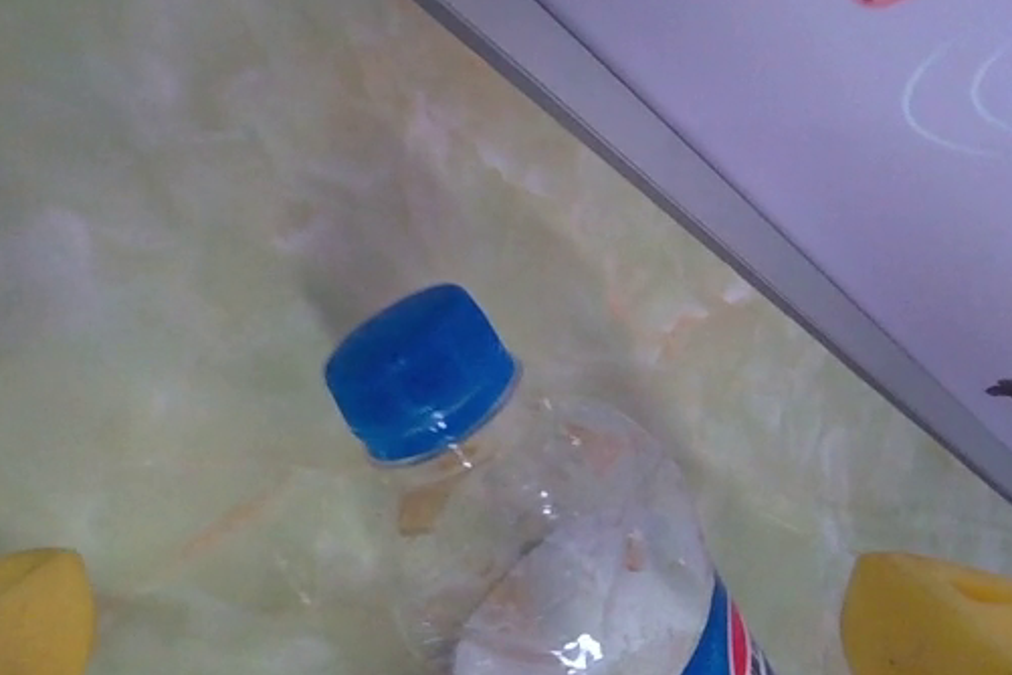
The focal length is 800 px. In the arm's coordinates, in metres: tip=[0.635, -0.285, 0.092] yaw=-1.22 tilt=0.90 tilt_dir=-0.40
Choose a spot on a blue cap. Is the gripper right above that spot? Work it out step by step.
Blue cap: pixel (417, 372)
Going straight down, the gripper lands at: (238, 481)
Offset right in the image ≈ 0.014 m
Offset up in the image ≈ 0.020 m
Image right, in the arm's axes = (cos(yaw), sin(yaw)) = (cos(-1.22), sin(-1.22)) = (0.344, -0.939)
Image up, in the arm's axes = (-sin(yaw), cos(yaw)) = (0.939, 0.344)
Move = offset right · image right + offset up · image up = 0.014 · (0.344, -0.939) + 0.020 · (0.939, 0.344) = (0.024, -0.006) m
Goal = tip + move = (0.635, -0.285) + (0.024, -0.006) = (0.659, -0.291) m
Length of the move = √(0.024² + (-0.006)²) = 0.025 m
Lined up (within 0.02 m)? 0.025 ≥ 0.02, so no
